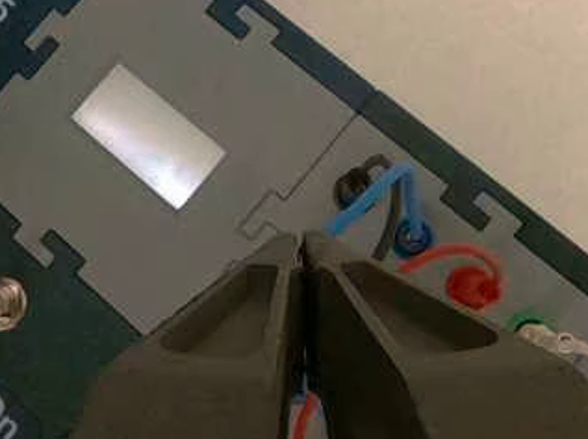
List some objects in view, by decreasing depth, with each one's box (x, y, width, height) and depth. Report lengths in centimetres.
- black cable: [332, 154, 58, 55]; 25.1 cm
- blue cable: [325, 163, 102, 74]; 24.9 cm

